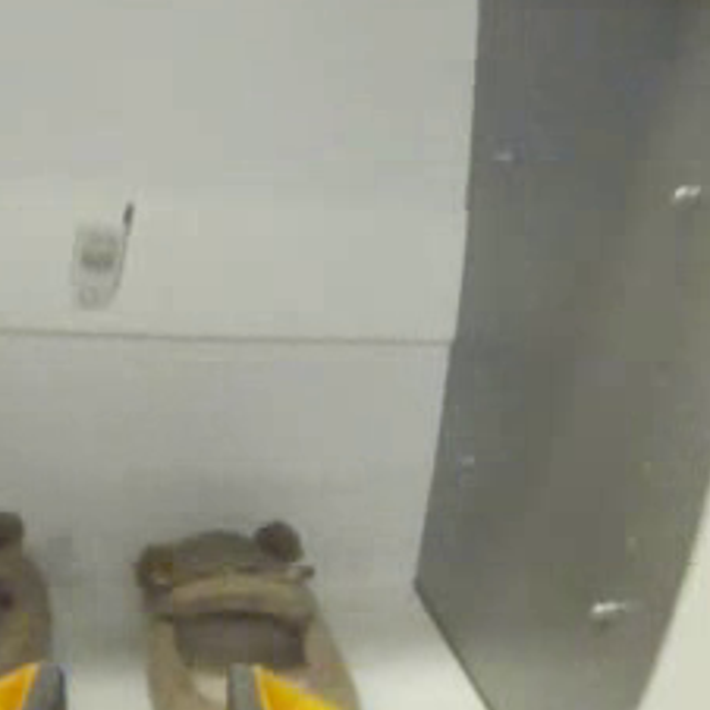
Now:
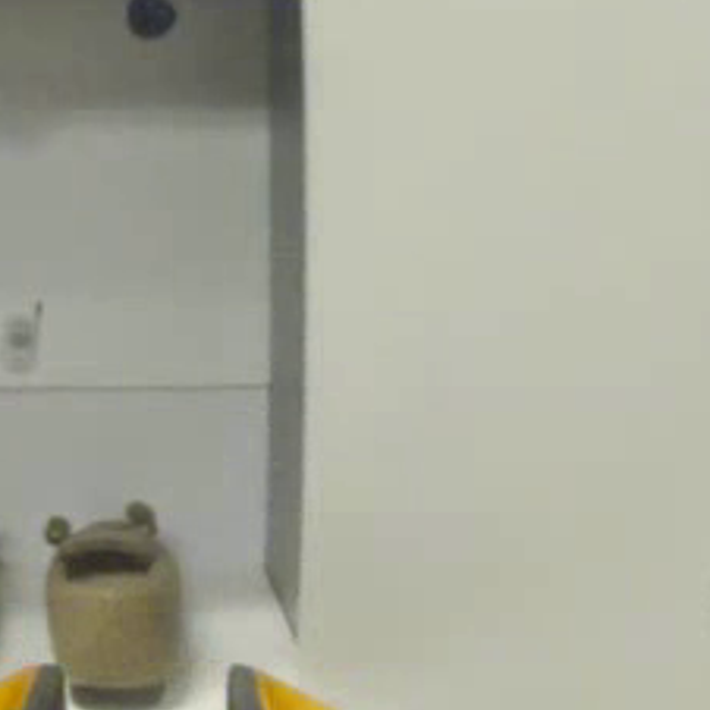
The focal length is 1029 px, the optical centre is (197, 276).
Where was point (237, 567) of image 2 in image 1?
[386, 597]
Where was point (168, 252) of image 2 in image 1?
[326, 139]
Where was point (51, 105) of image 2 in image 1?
out of view
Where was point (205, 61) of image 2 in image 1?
out of view
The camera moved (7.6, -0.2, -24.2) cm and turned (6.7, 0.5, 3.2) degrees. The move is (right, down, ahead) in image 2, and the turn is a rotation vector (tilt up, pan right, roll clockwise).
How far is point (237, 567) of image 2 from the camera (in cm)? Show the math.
In image 1: (386, 597)
Lens distortion: too large to triangulate
Depth by eye ≈ 73.4 cm
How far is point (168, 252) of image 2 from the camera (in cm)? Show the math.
In image 1: (326, 139)
Lens distortion: too large to triangulate
Depth by eye ≈ 73.2 cm
